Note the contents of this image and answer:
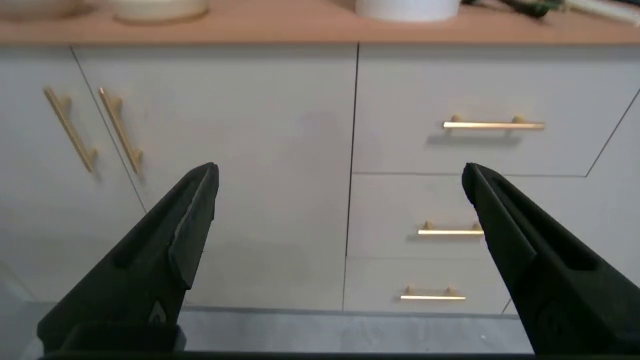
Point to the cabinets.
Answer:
(240,171)

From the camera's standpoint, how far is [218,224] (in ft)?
2.048
